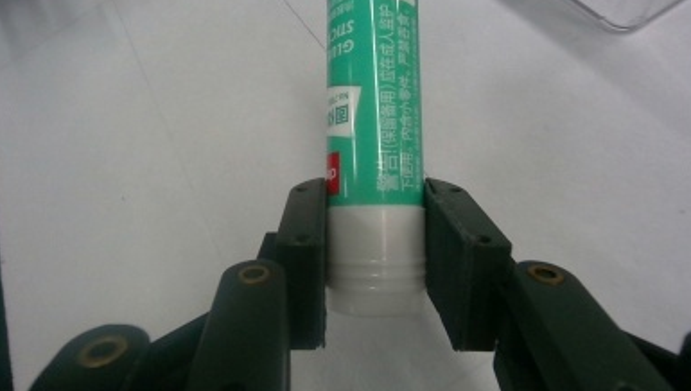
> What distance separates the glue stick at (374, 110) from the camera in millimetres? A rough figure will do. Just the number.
87
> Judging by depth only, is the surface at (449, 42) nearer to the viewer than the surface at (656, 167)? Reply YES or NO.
NO
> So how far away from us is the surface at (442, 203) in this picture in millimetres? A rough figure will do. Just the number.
85
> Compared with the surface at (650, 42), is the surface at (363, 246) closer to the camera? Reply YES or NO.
YES
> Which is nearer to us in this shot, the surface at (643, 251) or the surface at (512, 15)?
surface at (643, 251)
